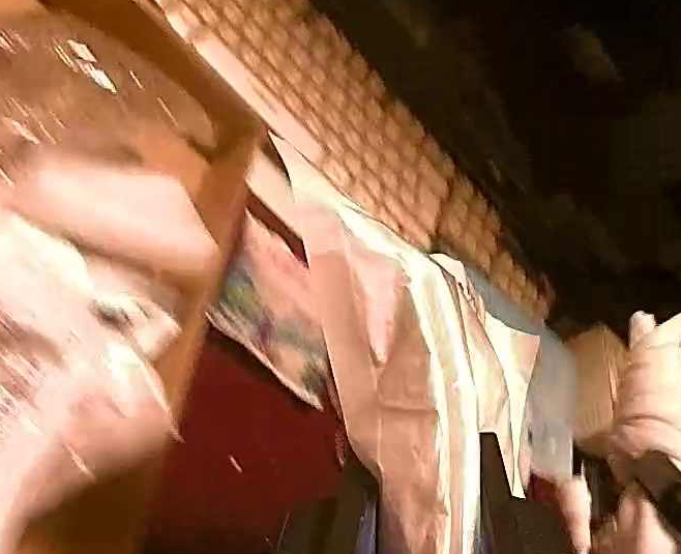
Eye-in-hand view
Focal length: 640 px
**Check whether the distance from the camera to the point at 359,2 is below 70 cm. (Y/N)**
Y

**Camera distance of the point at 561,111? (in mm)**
450 mm

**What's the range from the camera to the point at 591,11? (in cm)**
39.3 cm

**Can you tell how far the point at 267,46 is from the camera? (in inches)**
15.0 in

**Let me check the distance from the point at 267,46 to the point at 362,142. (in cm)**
9.1 cm

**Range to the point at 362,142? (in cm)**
42.2 cm

